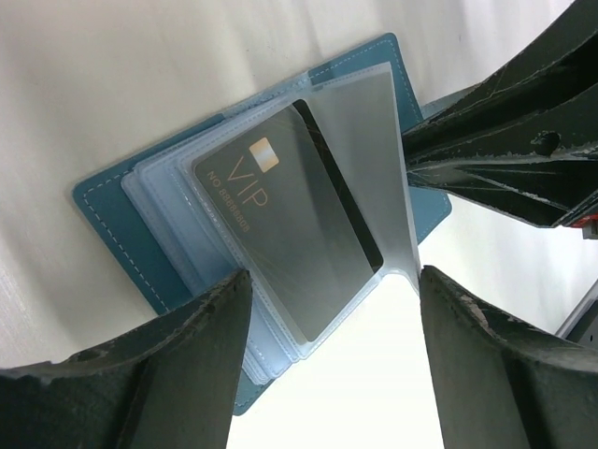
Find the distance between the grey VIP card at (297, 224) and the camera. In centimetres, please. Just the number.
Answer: 16.4
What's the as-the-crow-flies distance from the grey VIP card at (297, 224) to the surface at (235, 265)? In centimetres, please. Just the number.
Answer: 3.0
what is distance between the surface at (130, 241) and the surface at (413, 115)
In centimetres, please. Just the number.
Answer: 14.8
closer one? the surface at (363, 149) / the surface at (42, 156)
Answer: surface at (42, 156)
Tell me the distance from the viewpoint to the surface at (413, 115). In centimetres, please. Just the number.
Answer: 20.8
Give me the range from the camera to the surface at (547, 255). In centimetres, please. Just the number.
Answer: 30.9
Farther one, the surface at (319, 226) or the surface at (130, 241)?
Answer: surface at (319, 226)
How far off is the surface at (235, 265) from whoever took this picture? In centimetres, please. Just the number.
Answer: 15.2
